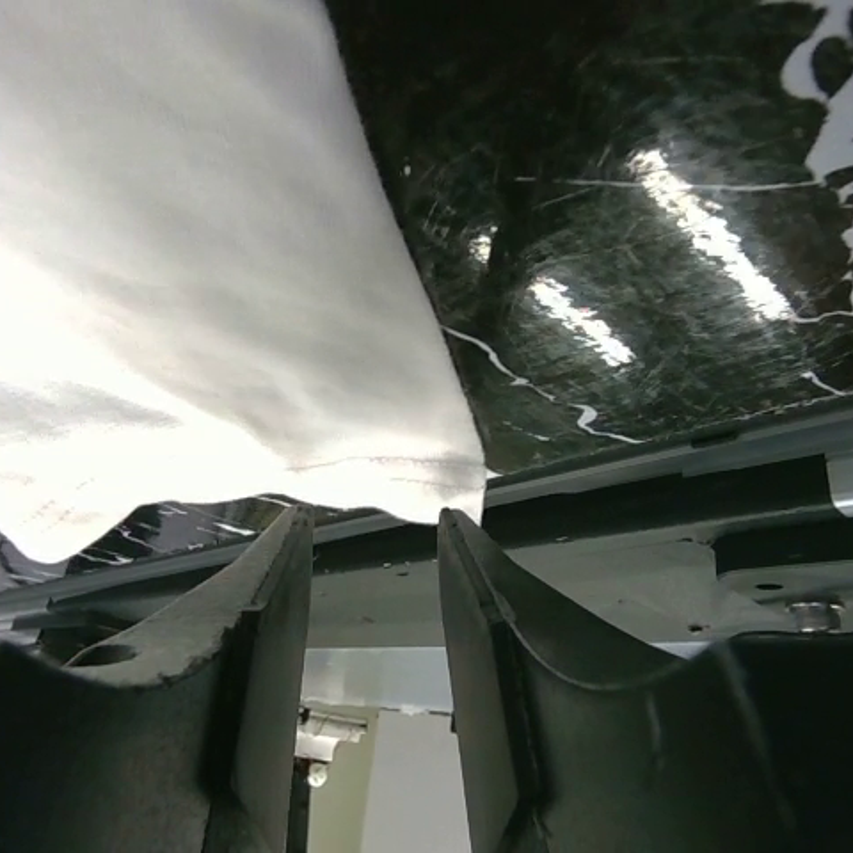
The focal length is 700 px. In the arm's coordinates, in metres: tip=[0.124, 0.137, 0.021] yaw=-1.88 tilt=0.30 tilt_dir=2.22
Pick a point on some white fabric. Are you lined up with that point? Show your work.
White fabric: pixel (112, 279)
Spot straight below the gripper: (384, 465)
Error right in the image ≈ -0.044 m
Error up in the image ≈ 0.053 m
Image right, in the arm's axes = (cos(yaw), sin(yaw)) = (cos(-1.88), sin(-1.88)) = (-0.304, -0.953)
Image up, in the arm's axes = (-sin(yaw), cos(yaw)) = (0.953, -0.304)
Move = error right × image right + error up × image up = -0.044 × (-0.304, -0.953) + 0.053 × (0.953, -0.304) = (0.064, 0.026) m
New position = tip + move = (0.124, 0.137) + (0.064, 0.026) = (0.188, 0.163) m
Distance to move = √(0.064² + 0.026²) = 0.069 m
Lined up (within 0.02 m)? 0.069 ≥ 0.02, so no
